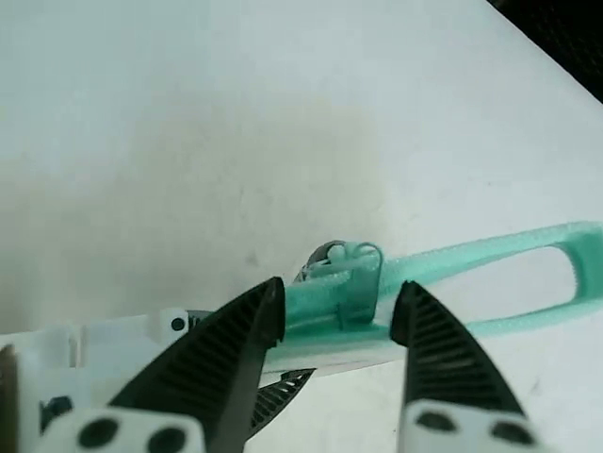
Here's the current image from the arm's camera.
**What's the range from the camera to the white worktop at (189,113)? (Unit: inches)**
13.1 inches, roughly.

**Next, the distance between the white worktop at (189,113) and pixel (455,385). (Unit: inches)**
11.9 inches

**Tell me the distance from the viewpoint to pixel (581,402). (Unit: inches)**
Estimated at 12.9 inches.

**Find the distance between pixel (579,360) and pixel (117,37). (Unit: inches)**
About 17.4 inches apart.

